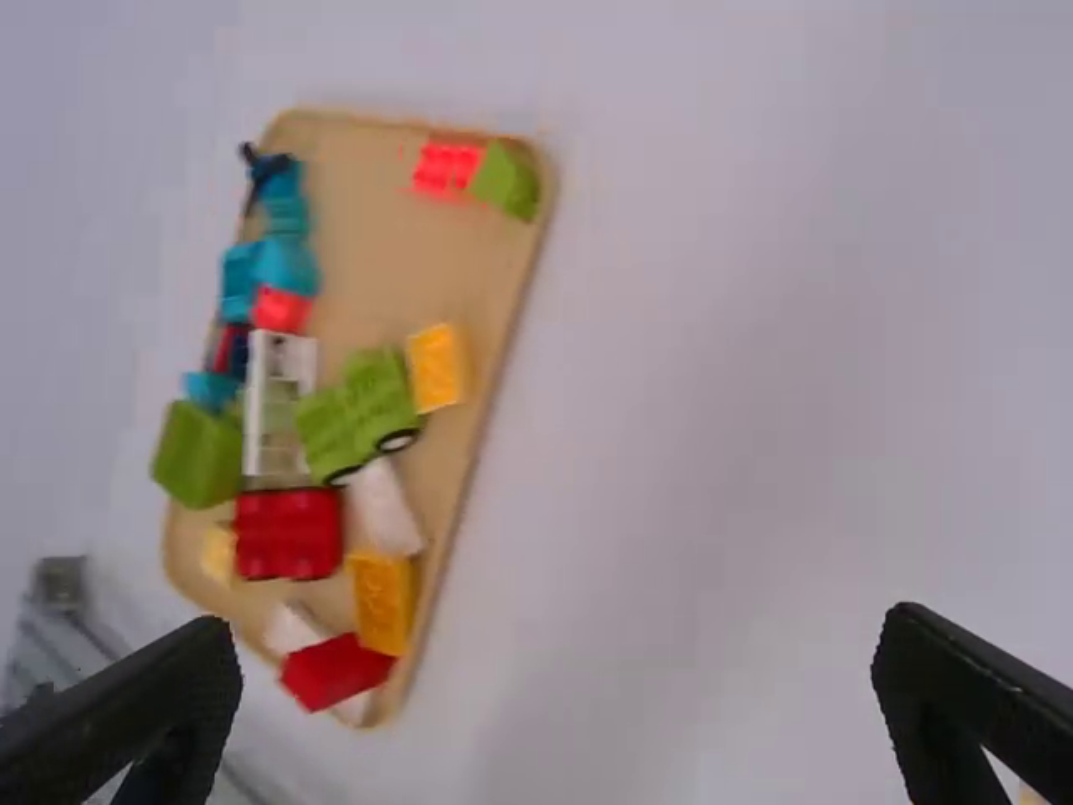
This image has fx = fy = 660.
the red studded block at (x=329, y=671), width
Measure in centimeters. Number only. 3.5
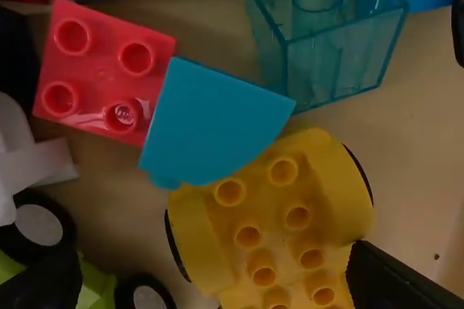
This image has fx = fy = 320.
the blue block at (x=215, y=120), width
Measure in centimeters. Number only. 3.0
